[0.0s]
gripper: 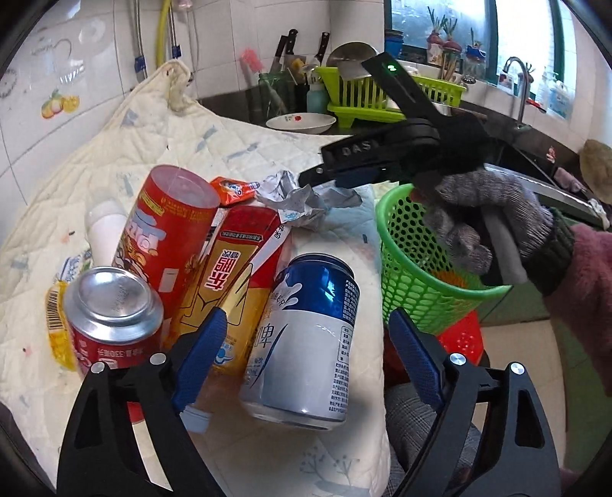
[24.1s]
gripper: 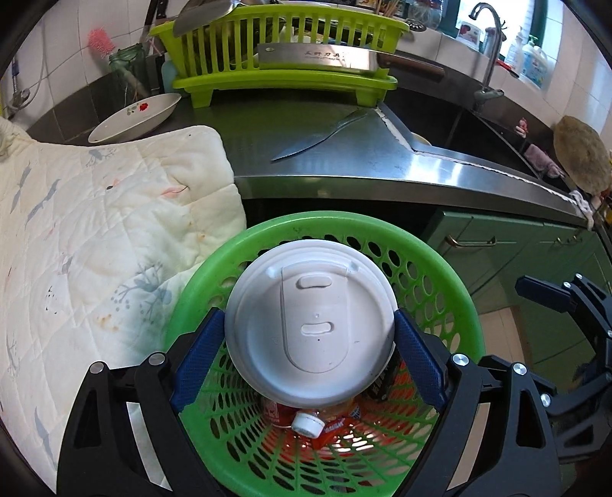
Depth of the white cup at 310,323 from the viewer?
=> The depth is 10.2 cm.
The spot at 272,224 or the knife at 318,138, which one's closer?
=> the spot at 272,224
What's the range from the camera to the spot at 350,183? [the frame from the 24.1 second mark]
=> About 23.2 cm from the camera.
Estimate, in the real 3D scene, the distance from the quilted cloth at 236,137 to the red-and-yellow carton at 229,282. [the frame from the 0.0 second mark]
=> Best guess: 43.0 cm.
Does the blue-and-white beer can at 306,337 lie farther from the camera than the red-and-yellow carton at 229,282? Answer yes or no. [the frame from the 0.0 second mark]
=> No.
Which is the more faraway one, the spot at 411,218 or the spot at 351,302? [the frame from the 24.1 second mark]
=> The spot at 411,218 is the farther one.
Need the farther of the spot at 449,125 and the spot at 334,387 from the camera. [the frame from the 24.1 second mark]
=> I'd go with the spot at 449,125.
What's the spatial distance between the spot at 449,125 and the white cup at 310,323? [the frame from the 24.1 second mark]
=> Roughly 81.1 cm.
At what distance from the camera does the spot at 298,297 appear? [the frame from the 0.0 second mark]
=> 13.8 cm from the camera.
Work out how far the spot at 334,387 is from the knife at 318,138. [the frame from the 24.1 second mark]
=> It's about 26.4 cm.
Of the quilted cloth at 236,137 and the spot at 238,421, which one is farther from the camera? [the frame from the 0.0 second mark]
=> The quilted cloth at 236,137 is farther.
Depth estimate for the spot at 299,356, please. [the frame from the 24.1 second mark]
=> I'd estimate 10.0 cm.
